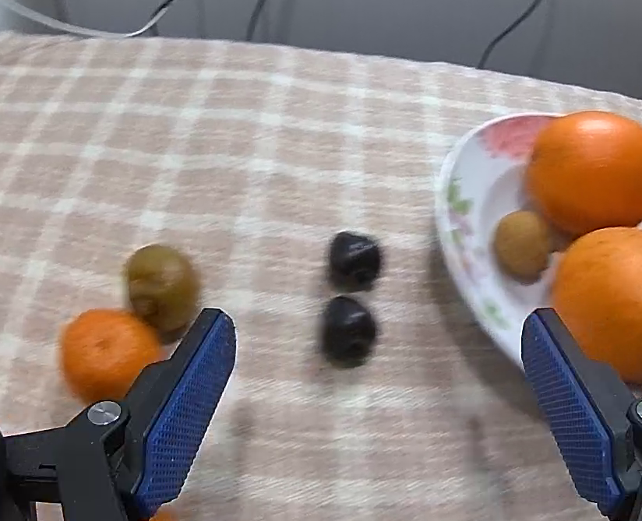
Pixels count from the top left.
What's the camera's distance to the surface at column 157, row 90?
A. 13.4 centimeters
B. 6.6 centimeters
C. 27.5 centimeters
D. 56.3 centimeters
C

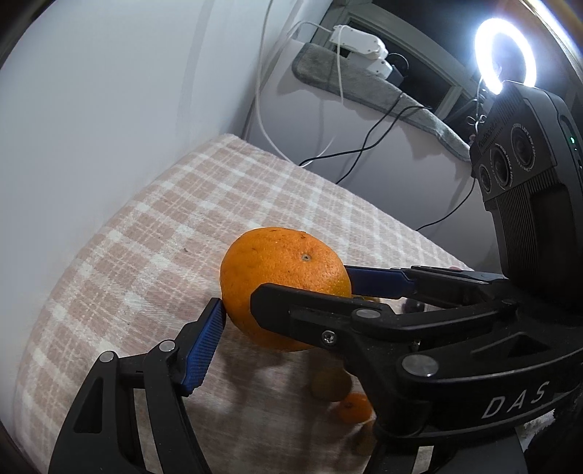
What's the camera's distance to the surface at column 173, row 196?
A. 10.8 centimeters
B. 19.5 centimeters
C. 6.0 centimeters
B

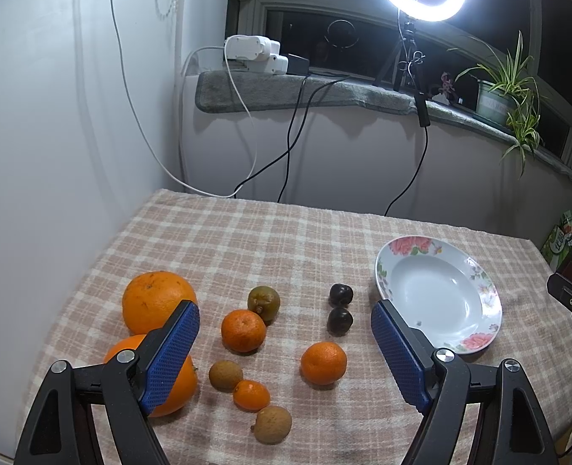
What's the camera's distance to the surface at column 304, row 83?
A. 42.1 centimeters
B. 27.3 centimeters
A

